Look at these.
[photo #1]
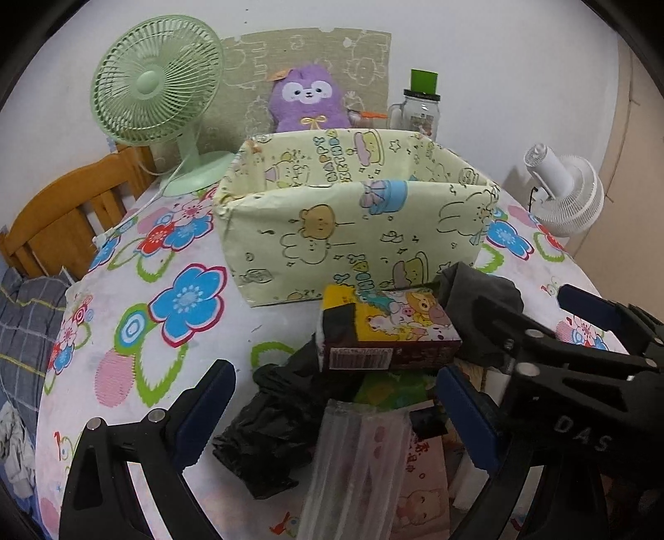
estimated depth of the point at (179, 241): 27 centimetres
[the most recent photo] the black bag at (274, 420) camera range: 12 centimetres
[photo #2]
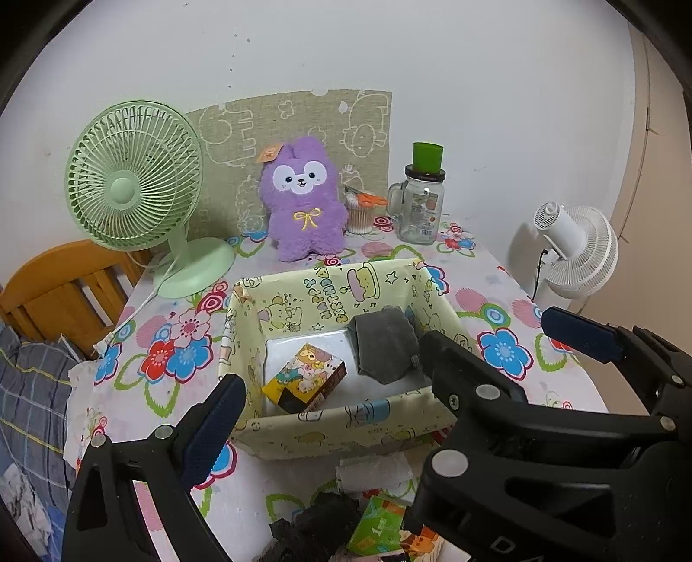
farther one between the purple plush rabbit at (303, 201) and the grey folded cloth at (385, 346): The purple plush rabbit
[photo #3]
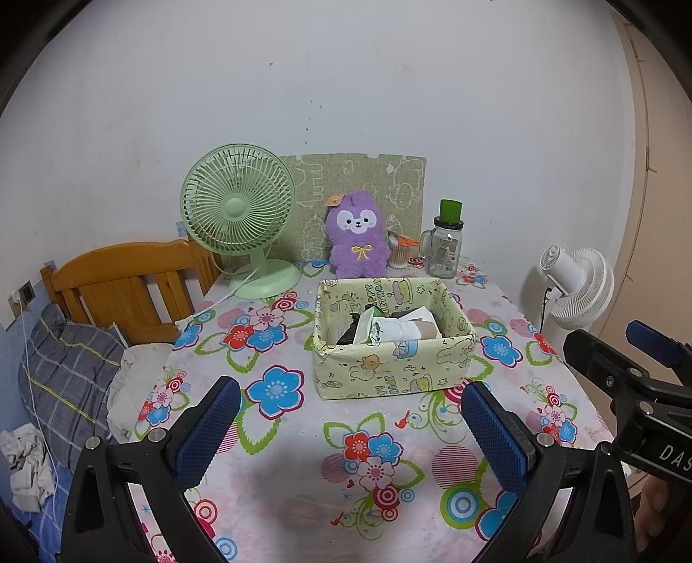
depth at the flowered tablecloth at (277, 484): 23 centimetres
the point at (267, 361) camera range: 40 centimetres
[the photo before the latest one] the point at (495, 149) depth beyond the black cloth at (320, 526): 36 centimetres
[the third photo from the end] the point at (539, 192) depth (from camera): 51 centimetres
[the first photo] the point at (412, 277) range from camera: 20 centimetres
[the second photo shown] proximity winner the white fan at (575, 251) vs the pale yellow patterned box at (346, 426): The pale yellow patterned box
